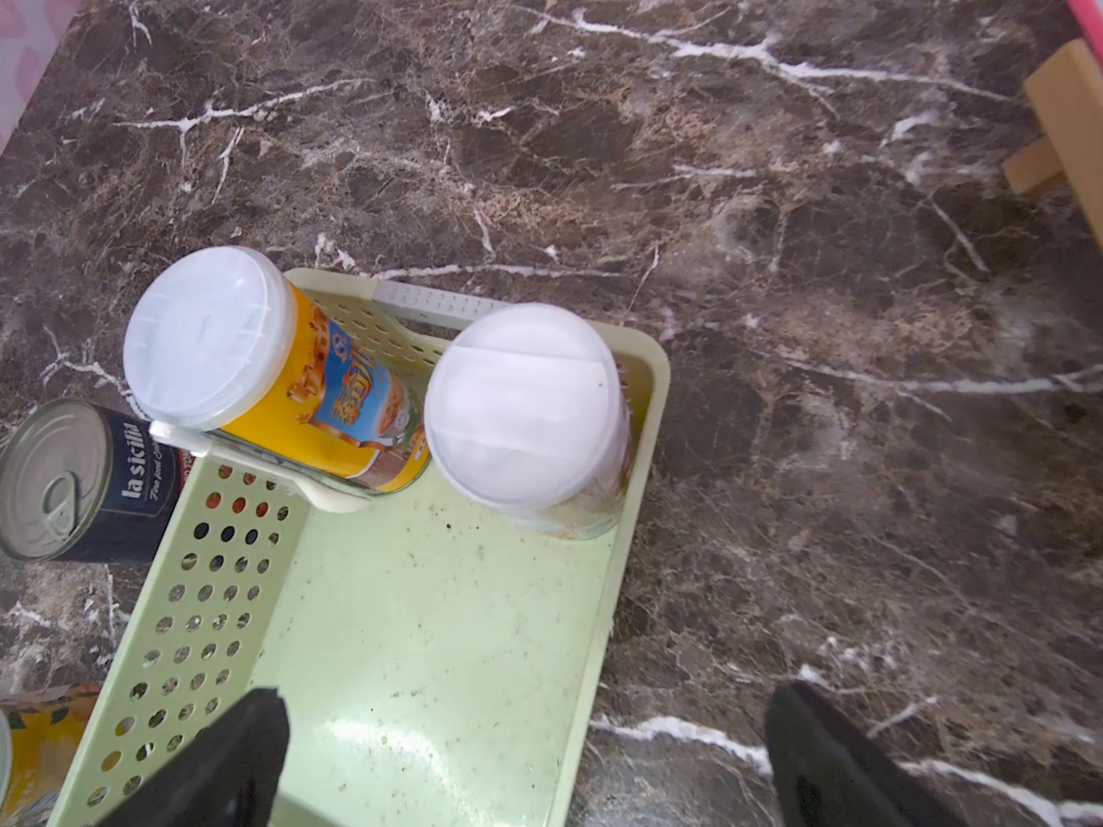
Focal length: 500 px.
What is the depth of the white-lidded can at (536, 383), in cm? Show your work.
Physical size ≈ 6.7 cm
Edge pixels: (511, 517), (552, 305)
Size in the image = √((552 - 511)² + (517 - 305)²) = 216 px
Depth = focal length × physical size / size in the image = 500 × 6.7 / 216 = 15.5 cm
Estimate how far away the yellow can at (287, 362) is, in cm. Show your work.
Physical size ≈ 5.7 cm
Edge pixels: (260, 446), (309, 298)
Size in the image = √((309 - 260)² + (446 - 298)²) = 156 px
Depth = focal length × physical size / size in the image = 500 × 5.7 / 156 = 18.3 cm
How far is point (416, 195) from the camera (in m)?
0.358
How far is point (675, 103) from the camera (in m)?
0.317
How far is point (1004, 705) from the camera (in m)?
0.206
